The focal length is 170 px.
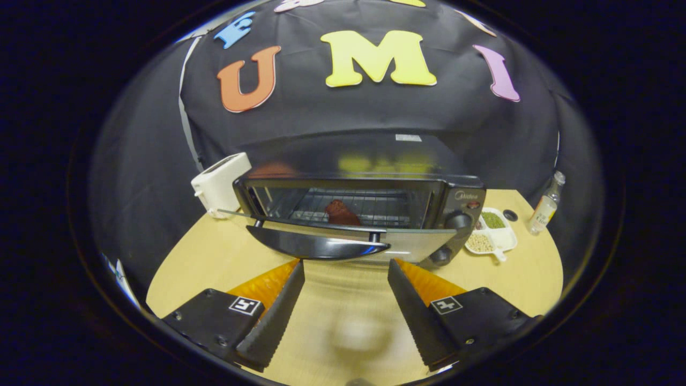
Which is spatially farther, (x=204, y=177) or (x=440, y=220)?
(x=204, y=177)

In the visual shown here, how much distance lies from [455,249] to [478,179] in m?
0.122

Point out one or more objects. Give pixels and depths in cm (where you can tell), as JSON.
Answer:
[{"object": "black toaster oven", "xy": [429, 201], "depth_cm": 18.1}, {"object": "white toaster", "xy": [220, 185], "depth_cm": 39.9}, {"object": "small clear bottle", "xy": [545, 206]}, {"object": "curved black handle", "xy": [316, 244]}, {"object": "white divided dish", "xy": [494, 235]}]

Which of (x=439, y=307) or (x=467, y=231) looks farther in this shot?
(x=467, y=231)

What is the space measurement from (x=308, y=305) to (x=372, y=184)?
9.42 inches

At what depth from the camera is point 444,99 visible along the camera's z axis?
40.4 centimetres

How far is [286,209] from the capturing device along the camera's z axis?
0.338 metres

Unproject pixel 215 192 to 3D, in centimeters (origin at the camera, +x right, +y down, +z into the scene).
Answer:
(-38.0, -1.0, 38.7)

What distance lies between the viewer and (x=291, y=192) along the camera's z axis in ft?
1.158

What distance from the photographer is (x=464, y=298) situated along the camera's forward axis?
6.1cm

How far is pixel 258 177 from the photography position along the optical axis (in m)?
0.214

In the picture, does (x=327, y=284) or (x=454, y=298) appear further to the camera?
(x=327, y=284)

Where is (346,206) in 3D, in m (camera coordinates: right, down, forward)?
(-0.003, 0.027, 0.375)

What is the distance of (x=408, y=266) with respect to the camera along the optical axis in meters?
0.126

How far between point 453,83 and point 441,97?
9.1 cm

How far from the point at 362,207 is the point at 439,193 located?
22.1 centimetres

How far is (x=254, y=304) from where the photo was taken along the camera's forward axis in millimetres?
64

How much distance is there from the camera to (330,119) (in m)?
0.512
